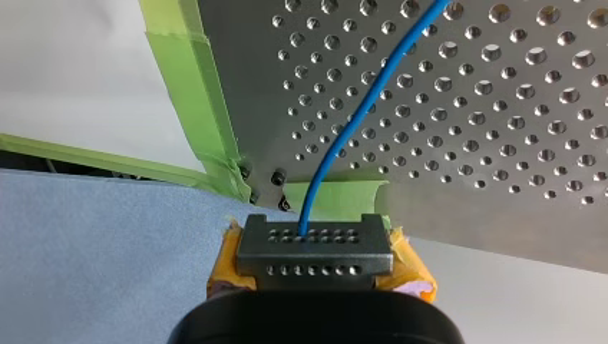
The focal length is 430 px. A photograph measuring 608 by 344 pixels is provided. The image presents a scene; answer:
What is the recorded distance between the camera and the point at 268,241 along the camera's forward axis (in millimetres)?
118

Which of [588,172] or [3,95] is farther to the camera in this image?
[3,95]

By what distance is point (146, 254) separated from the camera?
465mm

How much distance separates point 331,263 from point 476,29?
154 millimetres

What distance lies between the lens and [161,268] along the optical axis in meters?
0.47

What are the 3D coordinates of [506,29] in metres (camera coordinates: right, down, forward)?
(0.094, -0.073, 0.203)

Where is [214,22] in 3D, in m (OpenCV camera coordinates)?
(-0.053, -0.094, 0.252)

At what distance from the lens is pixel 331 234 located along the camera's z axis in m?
0.12

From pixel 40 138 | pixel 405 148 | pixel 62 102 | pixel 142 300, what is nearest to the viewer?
pixel 405 148

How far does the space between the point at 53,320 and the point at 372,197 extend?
1.613 feet

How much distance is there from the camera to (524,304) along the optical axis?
370 millimetres

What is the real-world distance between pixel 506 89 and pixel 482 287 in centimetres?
20.7

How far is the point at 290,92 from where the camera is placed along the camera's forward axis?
0.27 meters

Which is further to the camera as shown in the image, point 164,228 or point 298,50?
point 164,228

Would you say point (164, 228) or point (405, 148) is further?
point (164, 228)

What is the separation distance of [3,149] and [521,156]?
0.48 metres

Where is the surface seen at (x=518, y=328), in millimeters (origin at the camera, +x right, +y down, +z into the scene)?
(195, 133, 398)

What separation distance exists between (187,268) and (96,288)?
0.438 ft

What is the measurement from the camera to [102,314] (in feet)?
1.79

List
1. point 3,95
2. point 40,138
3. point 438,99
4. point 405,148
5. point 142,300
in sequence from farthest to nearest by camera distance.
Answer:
point 142,300, point 40,138, point 3,95, point 405,148, point 438,99

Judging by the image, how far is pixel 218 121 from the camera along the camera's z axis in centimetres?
31.4

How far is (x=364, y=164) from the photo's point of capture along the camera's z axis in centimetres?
29.6

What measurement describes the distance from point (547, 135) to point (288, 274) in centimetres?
19.0
